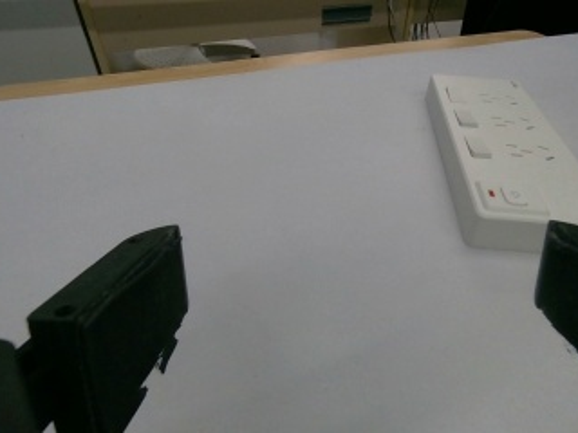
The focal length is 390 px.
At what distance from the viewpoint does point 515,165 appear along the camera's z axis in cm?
25.0

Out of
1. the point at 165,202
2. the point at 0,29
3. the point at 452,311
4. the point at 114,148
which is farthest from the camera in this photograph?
the point at 0,29

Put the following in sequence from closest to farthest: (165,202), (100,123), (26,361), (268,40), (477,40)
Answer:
(26,361)
(165,202)
(100,123)
(477,40)
(268,40)

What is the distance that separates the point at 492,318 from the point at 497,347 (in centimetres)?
1.7

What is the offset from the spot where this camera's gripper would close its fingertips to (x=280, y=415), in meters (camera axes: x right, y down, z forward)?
(-0.022, 0.074, 0.046)

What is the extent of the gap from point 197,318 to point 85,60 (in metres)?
1.364

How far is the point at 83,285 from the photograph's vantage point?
0.221ft

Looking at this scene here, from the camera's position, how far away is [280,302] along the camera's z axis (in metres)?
0.200

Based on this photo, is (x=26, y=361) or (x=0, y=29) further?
(x=0, y=29)

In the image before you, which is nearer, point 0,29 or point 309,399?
point 309,399

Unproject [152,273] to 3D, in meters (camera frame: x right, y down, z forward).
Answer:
(-0.026, 0.011, 0.077)

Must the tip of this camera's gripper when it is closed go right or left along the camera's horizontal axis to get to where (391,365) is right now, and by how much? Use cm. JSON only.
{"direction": "right", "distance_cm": 2.7}

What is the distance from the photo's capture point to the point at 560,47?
1.697 feet

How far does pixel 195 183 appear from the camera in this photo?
27.7 centimetres

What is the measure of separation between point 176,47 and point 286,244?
1.461 metres

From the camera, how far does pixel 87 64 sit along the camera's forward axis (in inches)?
51.04

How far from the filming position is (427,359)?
0.173m

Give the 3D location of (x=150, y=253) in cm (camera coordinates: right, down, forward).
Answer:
(-2.7, 0.7, 7.8)

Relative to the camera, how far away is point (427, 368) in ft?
0.558

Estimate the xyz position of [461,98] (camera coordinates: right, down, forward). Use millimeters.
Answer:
(150, -103, 328)

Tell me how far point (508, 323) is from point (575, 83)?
0.380m

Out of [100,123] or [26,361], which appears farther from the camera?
[100,123]

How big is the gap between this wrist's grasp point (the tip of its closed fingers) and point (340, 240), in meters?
0.122

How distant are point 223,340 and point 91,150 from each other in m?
0.204

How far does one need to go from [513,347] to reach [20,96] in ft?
1.618

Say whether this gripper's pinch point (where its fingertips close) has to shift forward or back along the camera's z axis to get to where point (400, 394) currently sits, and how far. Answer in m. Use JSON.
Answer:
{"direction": "forward", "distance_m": 0.050}

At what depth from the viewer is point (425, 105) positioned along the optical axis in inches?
14.73
